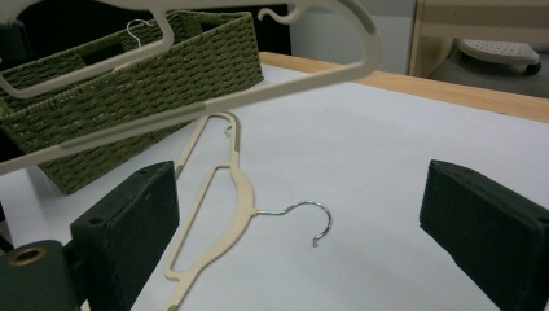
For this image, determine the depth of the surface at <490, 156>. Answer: approx. 29.8 centimetres
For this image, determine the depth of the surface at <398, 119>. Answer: approx. 37.6 centimetres
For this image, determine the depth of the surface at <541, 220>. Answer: approx. 6.0 centimetres
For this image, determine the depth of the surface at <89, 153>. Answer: approx. 37.6 centimetres
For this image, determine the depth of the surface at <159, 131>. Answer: approx. 43.6 centimetres
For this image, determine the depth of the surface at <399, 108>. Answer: approx. 39.5 centimetres
